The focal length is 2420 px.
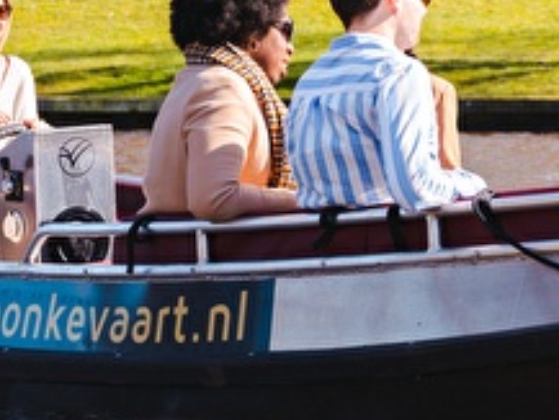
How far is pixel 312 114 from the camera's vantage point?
8495mm

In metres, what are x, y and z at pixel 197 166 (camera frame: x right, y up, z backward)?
(-0.30, 0.16, -8.75)

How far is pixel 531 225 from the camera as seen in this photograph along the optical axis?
8.16 m

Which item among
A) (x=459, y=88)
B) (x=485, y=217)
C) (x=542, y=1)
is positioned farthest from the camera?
(x=542, y=1)

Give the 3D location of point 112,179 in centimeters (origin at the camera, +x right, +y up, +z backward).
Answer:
(-67, 12, -974)

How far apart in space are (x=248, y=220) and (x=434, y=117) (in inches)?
30.4

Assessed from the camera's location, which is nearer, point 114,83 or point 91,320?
point 91,320

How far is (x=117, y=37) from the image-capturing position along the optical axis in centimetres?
2504

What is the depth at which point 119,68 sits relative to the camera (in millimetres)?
23285

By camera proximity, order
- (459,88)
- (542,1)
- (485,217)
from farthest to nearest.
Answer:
(542,1) > (459,88) > (485,217)

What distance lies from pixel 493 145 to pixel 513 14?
6412mm

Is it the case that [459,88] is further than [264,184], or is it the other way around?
[459,88]

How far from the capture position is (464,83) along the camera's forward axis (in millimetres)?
21880

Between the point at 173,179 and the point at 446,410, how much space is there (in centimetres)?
136

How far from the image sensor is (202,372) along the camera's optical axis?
8.76 m

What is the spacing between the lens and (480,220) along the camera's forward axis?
26.9ft

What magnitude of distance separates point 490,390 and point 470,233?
557 mm

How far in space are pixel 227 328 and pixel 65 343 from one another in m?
0.75

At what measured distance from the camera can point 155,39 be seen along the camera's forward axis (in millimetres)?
24779

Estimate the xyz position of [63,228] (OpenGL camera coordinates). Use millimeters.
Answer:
(-814, -67, -9153)

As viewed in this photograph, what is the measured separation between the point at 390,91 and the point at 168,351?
135 cm

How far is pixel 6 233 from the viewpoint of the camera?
971 centimetres

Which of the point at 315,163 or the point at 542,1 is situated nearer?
the point at 315,163
